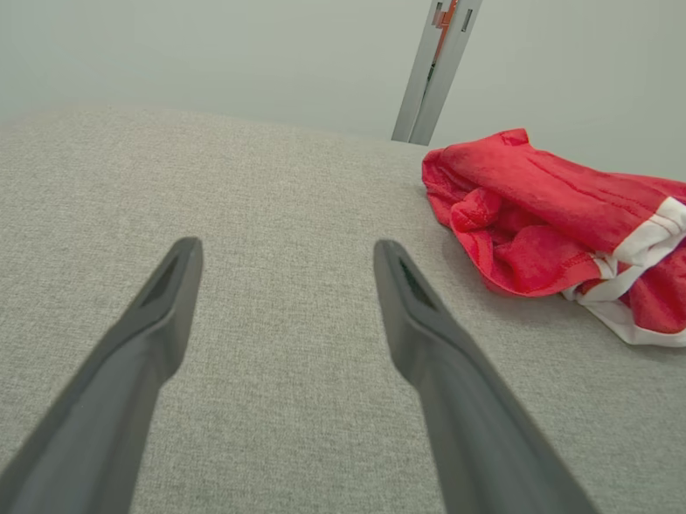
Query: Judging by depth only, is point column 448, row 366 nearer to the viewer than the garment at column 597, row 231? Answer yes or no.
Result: Yes.
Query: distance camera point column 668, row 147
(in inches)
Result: 34.9 in.
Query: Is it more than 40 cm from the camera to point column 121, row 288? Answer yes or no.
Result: No.
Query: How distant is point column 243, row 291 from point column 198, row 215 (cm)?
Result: 8.1 cm.
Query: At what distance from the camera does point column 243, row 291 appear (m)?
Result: 0.250 m.
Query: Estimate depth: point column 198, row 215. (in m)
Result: 0.295 m.
